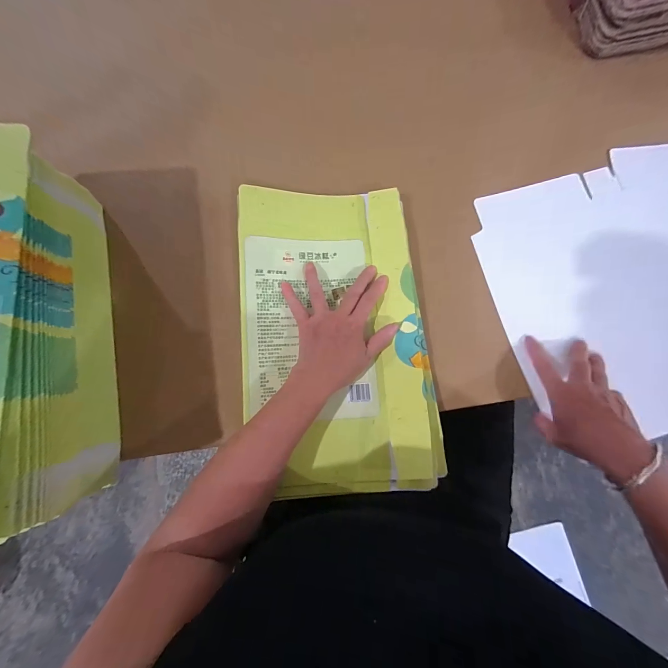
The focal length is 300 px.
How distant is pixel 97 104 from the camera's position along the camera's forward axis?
0.65m

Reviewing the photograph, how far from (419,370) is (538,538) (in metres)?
1.11

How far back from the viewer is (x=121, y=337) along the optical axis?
399 millimetres

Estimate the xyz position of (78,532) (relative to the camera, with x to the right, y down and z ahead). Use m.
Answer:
(-0.868, 0.676, 1.023)

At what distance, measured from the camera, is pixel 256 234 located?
0.39m

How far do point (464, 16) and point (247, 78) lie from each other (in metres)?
0.40

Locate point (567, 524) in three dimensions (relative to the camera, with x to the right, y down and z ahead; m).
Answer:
(0.806, 0.657, 1.040)

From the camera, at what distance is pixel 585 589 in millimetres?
958

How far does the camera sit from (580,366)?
1.248ft

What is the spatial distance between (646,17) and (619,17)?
0.04 meters

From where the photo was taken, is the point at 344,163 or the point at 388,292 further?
the point at 344,163

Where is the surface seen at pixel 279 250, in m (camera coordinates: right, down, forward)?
(-0.073, -0.111, 0.402)

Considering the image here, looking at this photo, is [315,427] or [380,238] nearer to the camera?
[315,427]

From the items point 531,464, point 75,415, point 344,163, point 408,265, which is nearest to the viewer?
point 75,415

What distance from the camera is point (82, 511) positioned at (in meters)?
1.01

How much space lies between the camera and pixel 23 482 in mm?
251

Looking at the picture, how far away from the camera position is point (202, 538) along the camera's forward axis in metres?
0.26

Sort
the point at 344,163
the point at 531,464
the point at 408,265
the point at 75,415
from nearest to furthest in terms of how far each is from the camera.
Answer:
the point at 75,415
the point at 408,265
the point at 344,163
the point at 531,464

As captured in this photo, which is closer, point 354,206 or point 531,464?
point 354,206

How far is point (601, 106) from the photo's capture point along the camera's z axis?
20.25 inches

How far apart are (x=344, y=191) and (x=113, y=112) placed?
60.8 centimetres

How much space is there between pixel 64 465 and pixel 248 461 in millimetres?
170

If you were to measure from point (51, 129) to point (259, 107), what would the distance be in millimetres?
482
